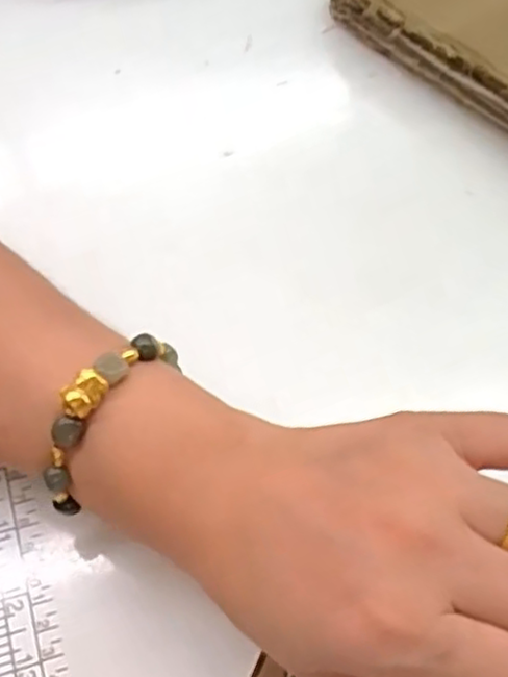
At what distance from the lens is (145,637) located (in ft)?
0.84

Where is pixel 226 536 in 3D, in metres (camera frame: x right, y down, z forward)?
(-0.008, 0.059, 0.214)

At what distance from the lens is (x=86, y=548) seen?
271 millimetres

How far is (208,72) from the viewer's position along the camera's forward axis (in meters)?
0.41

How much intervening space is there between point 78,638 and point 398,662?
130 millimetres

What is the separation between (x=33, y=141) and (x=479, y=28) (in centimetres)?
23.5

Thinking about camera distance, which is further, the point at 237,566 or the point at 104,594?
the point at 104,594

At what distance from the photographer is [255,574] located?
8.04 inches

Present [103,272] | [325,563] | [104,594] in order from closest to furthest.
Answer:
[325,563] < [104,594] < [103,272]

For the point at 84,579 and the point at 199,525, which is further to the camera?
the point at 84,579

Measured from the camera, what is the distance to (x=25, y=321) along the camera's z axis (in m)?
0.26

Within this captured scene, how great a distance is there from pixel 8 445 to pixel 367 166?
23.5 cm

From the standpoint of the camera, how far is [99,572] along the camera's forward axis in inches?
10.50

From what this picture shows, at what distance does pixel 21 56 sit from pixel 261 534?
1.025 ft

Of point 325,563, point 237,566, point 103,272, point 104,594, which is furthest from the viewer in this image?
point 103,272

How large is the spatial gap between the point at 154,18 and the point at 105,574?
0.30 m

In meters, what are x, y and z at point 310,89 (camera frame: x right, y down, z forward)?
(0.030, -0.130, 0.407)

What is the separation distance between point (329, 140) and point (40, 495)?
0.767 feet

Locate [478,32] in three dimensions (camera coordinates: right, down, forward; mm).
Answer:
(114, -154, 395)

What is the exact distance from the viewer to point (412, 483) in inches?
7.70

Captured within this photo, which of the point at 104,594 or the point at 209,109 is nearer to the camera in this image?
the point at 104,594

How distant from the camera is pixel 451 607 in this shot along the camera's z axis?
0.18 metres

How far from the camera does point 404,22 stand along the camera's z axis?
0.39 meters
